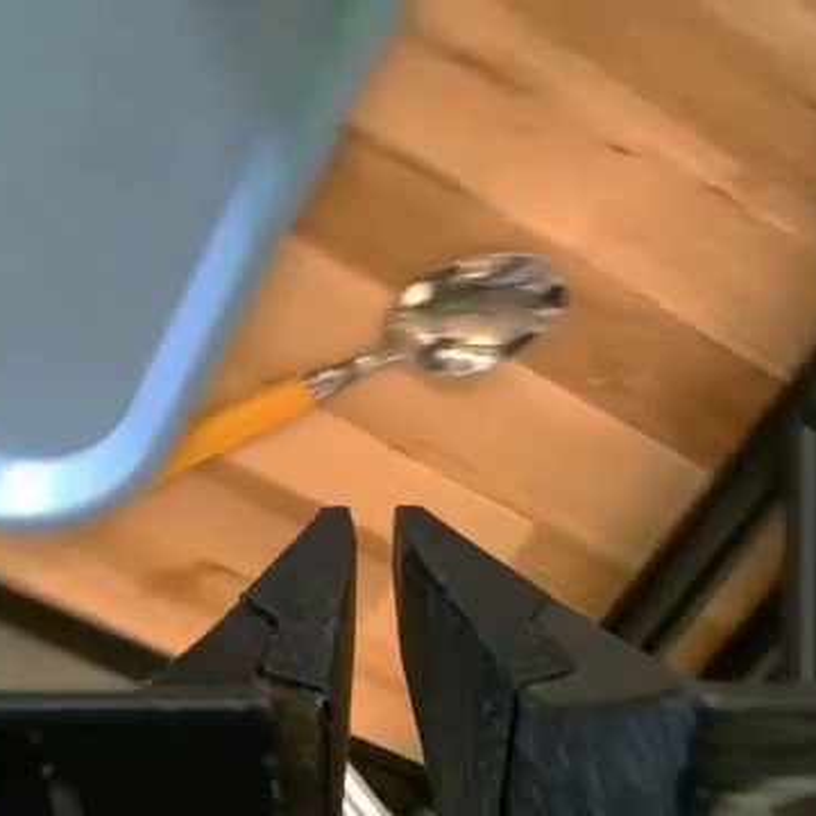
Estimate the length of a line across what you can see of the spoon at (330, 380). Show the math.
Actual size ≈ 16.0 cm
Edge pixels: (173, 453), (556, 276)
Size in the image = sqrt((556 - 173)^2 + (453 - 276)^2) = 422 px
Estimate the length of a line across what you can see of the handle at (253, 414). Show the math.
Actual size ≈ 5.9 cm
Edge pixels: (172, 454), (309, 388)
Size in the image = sqrt((309 - 172)^2 + (454 - 388)^2) = 152 px
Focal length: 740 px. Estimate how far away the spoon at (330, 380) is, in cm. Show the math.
Distance from the camera = focal length * actual size / size in the image = 740 * 16.0 / 422 = 28.1 cm
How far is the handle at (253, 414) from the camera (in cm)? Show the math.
Distance from the camera = focal length * actual size / size in the image = 740 * 5.9 / 152 = 28.7 cm
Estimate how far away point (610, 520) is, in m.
0.305
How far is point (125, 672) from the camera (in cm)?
32.6
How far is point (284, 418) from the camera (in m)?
0.285
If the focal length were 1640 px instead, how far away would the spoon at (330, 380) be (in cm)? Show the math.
Distance from the camera = focal length * actual size / size in the image = 1640 * 16.0 / 422 = 62.2 cm
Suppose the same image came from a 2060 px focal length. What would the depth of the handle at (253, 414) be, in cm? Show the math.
Distance from the camera = focal length * actual size / size in the image = 2060 * 5.9 / 152 = 80.0 cm
